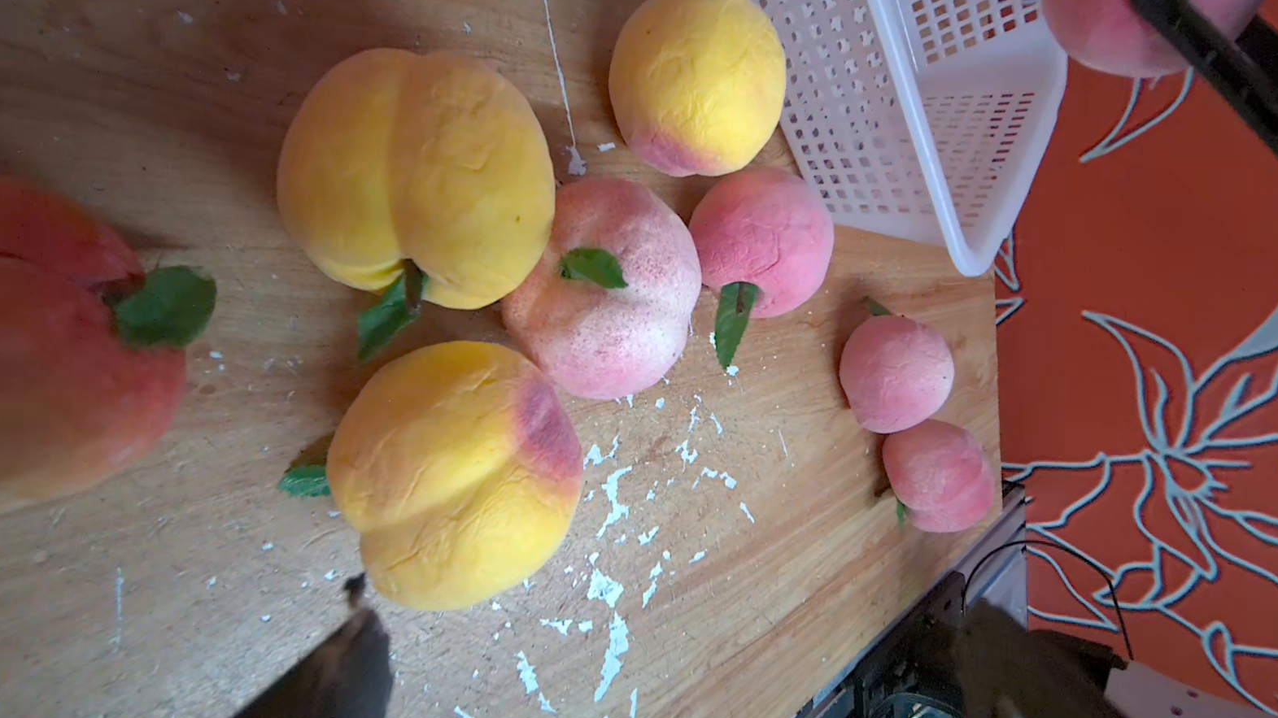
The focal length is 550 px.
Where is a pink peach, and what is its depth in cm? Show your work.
Pixel: (602, 338)
Edges: (561, 387), (657, 198)
Span in pixels = √((657 - 561)² + (387 - 198)²) = 212 px
Actual span ≈ 7.4 cm
Distance = focal length · actual span / span in pixels = 550 · 7.4 / 212 = 19.2 cm
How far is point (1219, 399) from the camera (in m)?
0.555
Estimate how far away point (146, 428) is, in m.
0.130
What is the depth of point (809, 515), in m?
0.385
